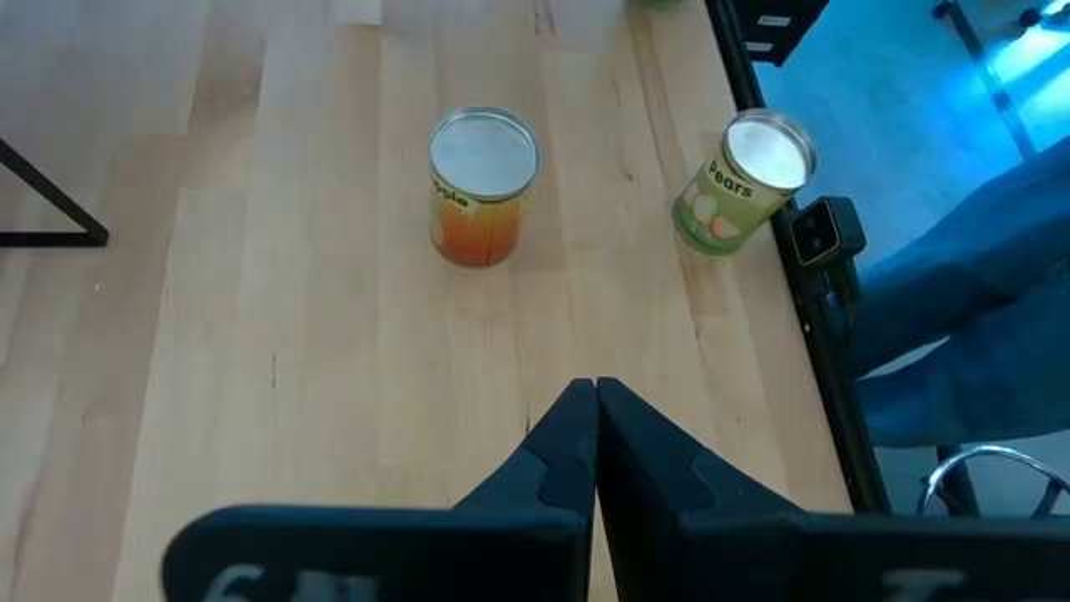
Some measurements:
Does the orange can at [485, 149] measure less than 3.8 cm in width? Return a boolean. False
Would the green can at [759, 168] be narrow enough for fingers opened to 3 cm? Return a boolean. False
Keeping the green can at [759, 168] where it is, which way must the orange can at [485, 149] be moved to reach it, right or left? right
